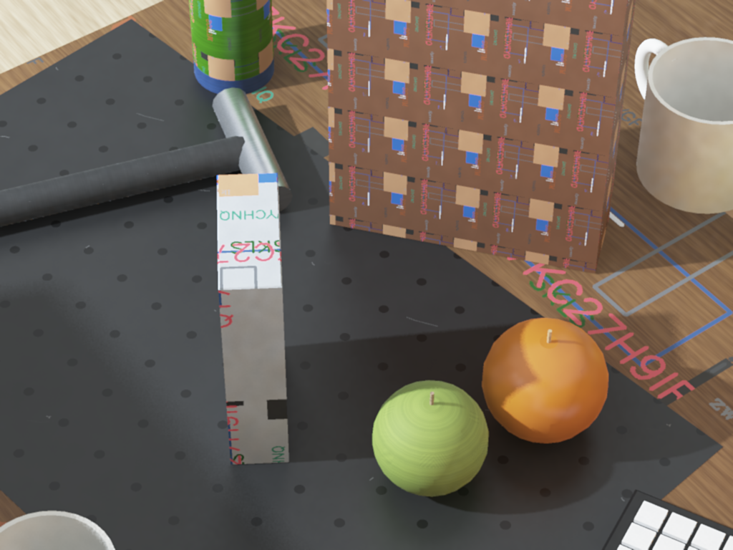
Of the box seen at (252, 317) and the hammer seen at (156, 169), which has the smaller depth?
A. the box
B. the hammer
-> A
Of pixel (251, 252) and the mug seen at (678, 140), which has the smaller depth?
A. the mug seen at (678, 140)
B. pixel (251, 252)
-> B
Of pixel (506, 124) and pixel (101, 18), which has the smaller depth?
A. pixel (506, 124)
B. pixel (101, 18)
-> A
Estimate the real-world distance between the mug seen at (678, 140) and the hammer seen at (156, 169).
A. 1.7 feet
B. 3.6 feet
C. 1.2 feet
D. 2.5 feet
-> C
